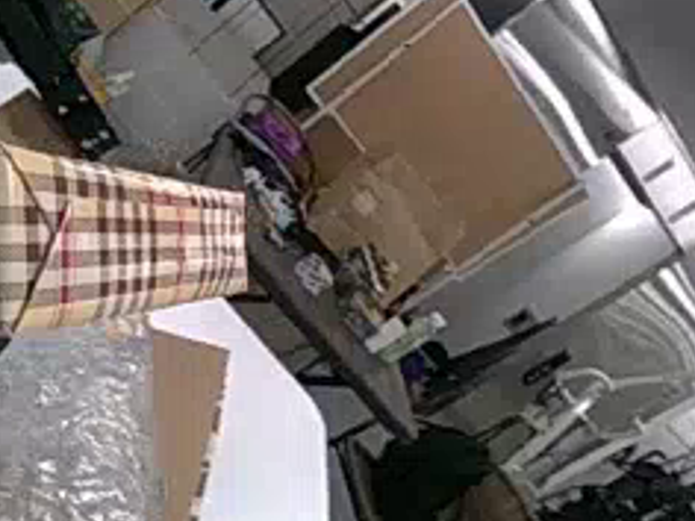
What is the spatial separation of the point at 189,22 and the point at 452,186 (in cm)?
299.8

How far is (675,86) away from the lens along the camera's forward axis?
165.36 inches

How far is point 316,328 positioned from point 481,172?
2.394m

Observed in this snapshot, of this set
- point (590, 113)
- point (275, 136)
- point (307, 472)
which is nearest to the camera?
point (307, 472)

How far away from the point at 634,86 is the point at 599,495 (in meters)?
2.659

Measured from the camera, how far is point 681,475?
2839 mm

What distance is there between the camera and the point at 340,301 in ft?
5.326

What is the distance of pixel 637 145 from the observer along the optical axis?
420.6 centimetres

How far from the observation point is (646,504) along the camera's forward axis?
272.5cm

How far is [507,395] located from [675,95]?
2232 mm

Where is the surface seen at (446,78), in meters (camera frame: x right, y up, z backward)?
(0.493, 0.939, -3.354)

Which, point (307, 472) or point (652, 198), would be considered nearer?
point (307, 472)

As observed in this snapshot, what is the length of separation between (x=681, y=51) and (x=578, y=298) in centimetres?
172.8

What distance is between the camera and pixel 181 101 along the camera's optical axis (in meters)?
3.224

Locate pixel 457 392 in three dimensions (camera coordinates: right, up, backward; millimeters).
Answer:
(740, -912, -4536)

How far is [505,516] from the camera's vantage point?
6.654 feet

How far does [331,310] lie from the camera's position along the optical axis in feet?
5.081

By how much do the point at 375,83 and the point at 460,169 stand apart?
65.8 cm

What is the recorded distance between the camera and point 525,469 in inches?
138.51

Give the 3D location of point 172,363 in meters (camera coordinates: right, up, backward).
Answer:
(-0.095, -0.055, -0.336)

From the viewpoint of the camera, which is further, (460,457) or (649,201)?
(649,201)

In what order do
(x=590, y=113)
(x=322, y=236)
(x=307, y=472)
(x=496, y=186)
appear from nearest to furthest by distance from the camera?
(x=307, y=472), (x=322, y=236), (x=496, y=186), (x=590, y=113)

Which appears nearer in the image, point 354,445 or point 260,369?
point 260,369
